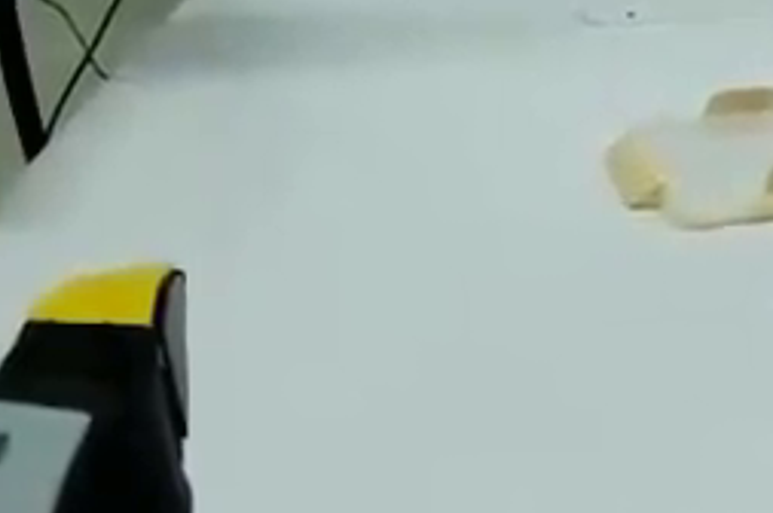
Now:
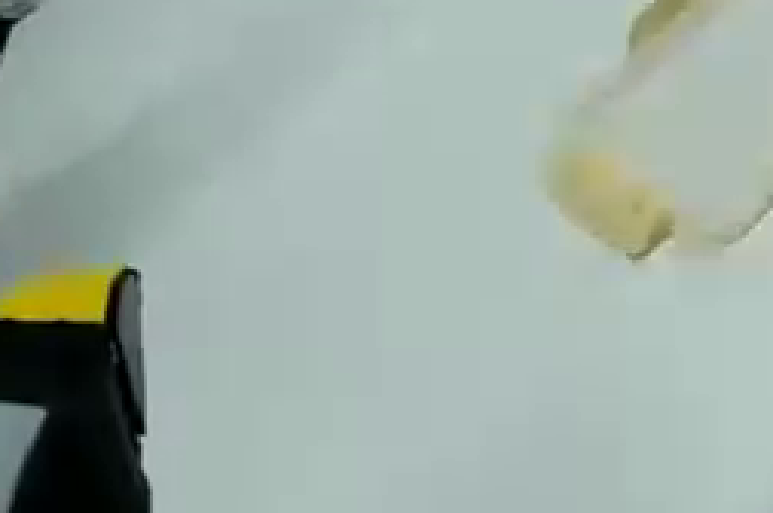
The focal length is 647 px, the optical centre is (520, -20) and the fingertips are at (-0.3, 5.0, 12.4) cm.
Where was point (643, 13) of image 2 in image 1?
[720, 94]
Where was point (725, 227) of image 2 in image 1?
[697, 218]
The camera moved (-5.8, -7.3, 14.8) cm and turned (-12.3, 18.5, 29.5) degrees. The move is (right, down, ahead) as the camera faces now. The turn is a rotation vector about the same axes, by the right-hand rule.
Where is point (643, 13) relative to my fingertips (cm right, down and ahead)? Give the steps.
Match in image 1: (720, 94)
Lens distortion: too large to triangulate
Depth ~ 30.8 cm
Right of the camera = (x - centre x) * depth / focal length = (643 - 520) * 30.8 / 647 = 5.9 cm
Down from the camera = (y - centre y) * depth / focal length = (13 - (-20)) * 30.8 / 647 = 1.6 cm
Offset = (right, down, depth) - fingertips = (5.9, 1.6, 30.8) - (-0.3, 5.0, 12.4) = (6.2, -3.4, 18.4) cm
Between the fingers? no
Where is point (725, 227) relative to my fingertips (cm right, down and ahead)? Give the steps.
Match in image 1: (697, 218)
Lens distortion: noticeable, but triangulation still works here
Without the rotation = (697, 218) rotated by (12.3, -18.5, -29.5) degrees = (540, 11)
Shift in y = 11 - 227 = -216 px
Pixels from centre = 11 - (-20) = 31 px
Depth = (focal length * move down - pixels from centre * move ahead) / shift = (647 * (-7.3) - 31 * 14.8) / (-216) = (-4723.1 - 458.8) / (-216) = -5181.9 / (-216) = 24.0 cm
Right of the camera ~ 8.3 cm
Down from the camera ~ 10.0 cm
Offset = (right, down, depth) - fingertips = (8.3, 10.0, 24.0) - (-0.3, 5.0, 12.4) = (8.6, 5.0, 11.6) cm
Between the fingers? no
